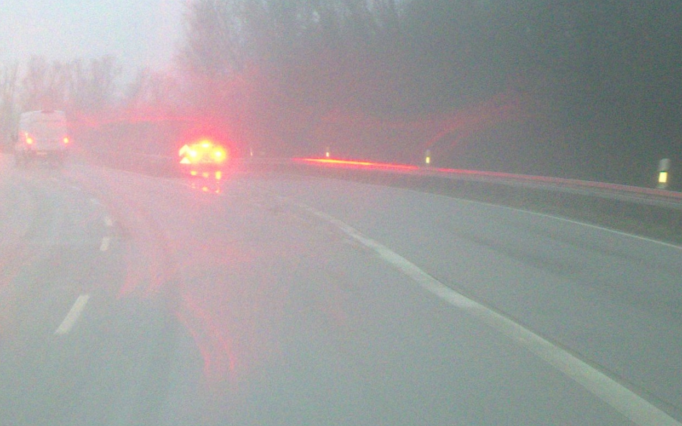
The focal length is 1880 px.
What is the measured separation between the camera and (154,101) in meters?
73.7

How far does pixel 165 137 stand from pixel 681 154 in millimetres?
42170

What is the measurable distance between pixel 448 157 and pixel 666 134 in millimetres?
27508

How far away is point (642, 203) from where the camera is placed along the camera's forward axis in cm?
3388

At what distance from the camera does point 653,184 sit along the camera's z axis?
3375 centimetres

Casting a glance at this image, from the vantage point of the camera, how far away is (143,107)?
2901 inches

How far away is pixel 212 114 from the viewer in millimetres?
73866

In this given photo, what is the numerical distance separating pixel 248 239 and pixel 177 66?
289 inches

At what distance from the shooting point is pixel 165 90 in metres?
73.6

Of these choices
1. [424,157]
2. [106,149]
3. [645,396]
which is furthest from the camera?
[106,149]

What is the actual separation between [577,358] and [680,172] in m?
20.6

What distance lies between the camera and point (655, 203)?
33889 mm

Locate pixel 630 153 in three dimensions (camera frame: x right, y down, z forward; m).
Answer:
(5.21, -1.06, 33.93)

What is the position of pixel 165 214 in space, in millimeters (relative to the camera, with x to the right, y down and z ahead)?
(-6897, 80, 73776)

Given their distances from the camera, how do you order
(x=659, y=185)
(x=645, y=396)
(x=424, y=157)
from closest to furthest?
1. (x=645, y=396)
2. (x=659, y=185)
3. (x=424, y=157)

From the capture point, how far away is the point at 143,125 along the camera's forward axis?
73.6 metres

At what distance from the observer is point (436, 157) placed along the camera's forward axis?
200 ft

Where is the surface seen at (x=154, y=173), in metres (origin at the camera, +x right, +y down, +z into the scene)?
(-7.34, -1.55, 73.81)

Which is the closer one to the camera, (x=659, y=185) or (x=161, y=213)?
(x=659, y=185)

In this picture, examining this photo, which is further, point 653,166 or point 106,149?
point 106,149

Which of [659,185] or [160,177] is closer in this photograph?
[659,185]

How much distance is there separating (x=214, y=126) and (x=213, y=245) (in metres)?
4.65

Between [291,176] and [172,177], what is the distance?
15.4 feet
